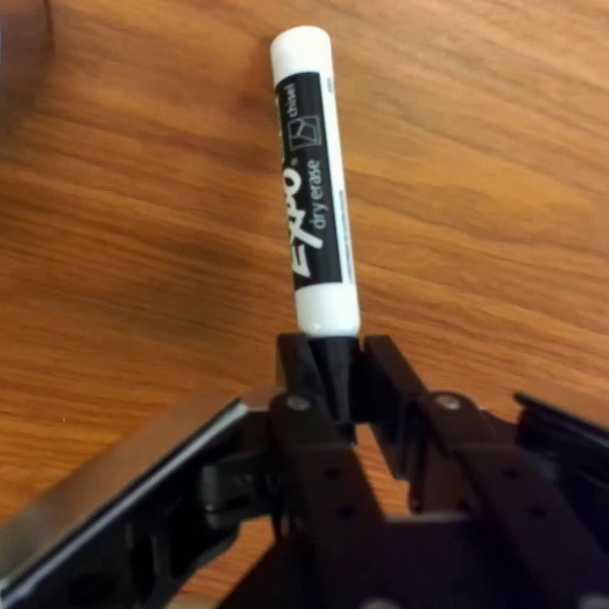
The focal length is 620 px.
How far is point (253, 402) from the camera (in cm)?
13.0
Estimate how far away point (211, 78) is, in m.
0.219
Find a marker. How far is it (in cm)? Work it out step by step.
Pixel: (313, 174)
Opposite edges: (282, 186), (344, 179)
Span in pixels = sqrt((344 - 282)^2 + (186 - 179)^2) = 62 px
Physical span ≈ 1.8 cm
Depth = focal length * physical span / span in pixels = 620 * 1.8 / 62 = 18.0 cm
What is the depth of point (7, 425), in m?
0.267
